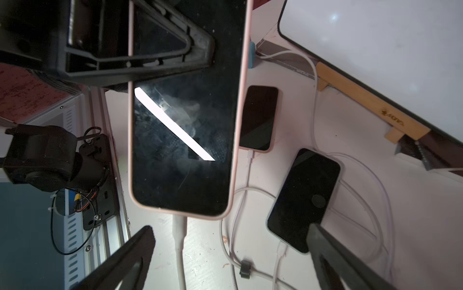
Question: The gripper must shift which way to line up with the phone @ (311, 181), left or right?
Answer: right

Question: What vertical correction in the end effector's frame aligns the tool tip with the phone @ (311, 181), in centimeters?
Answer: down 9.2

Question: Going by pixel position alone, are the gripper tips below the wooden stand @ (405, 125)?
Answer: yes

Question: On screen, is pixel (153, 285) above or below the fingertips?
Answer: below

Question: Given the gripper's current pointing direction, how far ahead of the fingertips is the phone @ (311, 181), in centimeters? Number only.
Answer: 15.9

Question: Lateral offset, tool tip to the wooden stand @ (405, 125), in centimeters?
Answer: right 27.2

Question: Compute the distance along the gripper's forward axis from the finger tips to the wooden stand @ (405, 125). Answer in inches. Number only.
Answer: 6.8

